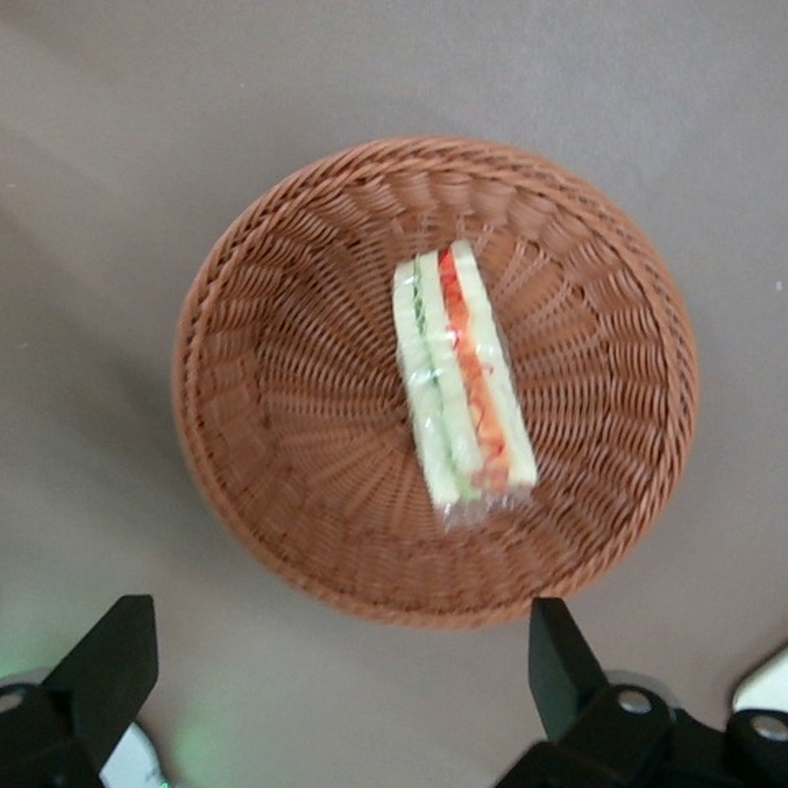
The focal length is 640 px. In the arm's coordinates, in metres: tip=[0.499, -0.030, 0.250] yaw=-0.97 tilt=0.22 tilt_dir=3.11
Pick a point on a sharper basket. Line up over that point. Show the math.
Sharper basket: pixel (278, 442)
Spot straight below the gripper: (410, 402)
Gap right in the image ≈ -0.096 m
Gap up in the image ≈ -0.061 m
Image right, in the arm's axes = (cos(yaw), sin(yaw)) = (cos(-0.97), sin(-0.97)) = (0.565, -0.825)
Image up, in the arm's axes = (-sin(yaw), cos(yaw)) = (0.825, 0.565)
Move = gap right · image right + gap up · image up = -0.096 · (0.565, -0.825) + (-0.061) · (0.825, 0.565) = (-0.105, 0.045) m
New position = tip + move = (0.499, -0.030) + (-0.105, 0.045) = (0.394, 0.015) m
Length of the move = √((-0.105)² + 0.045²) = 0.114 m
Already lined up (within 0.02 m)? 0.114 ≥ 0.02, so no
